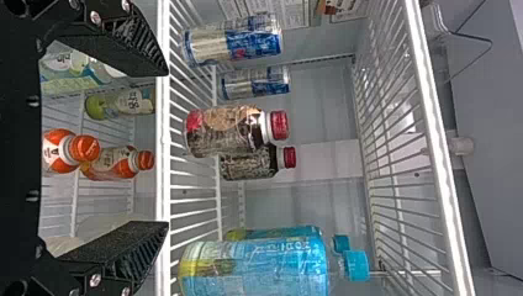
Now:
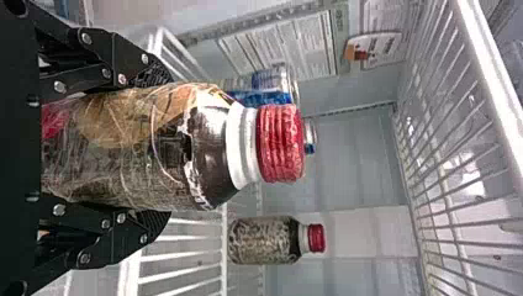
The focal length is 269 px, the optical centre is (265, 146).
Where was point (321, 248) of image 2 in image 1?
[293, 164]
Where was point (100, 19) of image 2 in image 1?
out of view
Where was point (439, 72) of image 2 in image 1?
[387, 29]
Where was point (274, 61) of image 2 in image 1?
[258, 9]
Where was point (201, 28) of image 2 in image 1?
out of view
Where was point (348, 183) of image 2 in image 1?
[313, 122]
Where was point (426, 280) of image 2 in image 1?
[367, 192]
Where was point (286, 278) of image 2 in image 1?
[261, 198]
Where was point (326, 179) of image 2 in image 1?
[295, 119]
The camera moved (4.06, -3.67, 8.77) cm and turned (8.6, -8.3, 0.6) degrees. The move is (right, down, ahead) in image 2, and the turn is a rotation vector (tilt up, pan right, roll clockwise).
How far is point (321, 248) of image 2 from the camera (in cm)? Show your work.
Match in image 1: (293, 164)
Lens distortion: small
With the camera's turn undone = (293, 164) rotated by (-8.6, 8.3, -0.6) degrees = (335, 206)
Disparity in y = 206 − 248 = -42 px
Pixels from centre = 206 − 146 = 60 px
Depth = (focal length × move down − pixels from centre × move ahead) / disparity = (269 × (-3.67) − 60 × 8.77) / (-42) = (-987.23 − 526.2) / (-42) = -1513.43 / (-42) = 36.0 cm
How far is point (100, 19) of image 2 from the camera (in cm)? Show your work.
Match in image 1: out of view, so can't triangulate
Estimated depth ≈ 30.3 cm
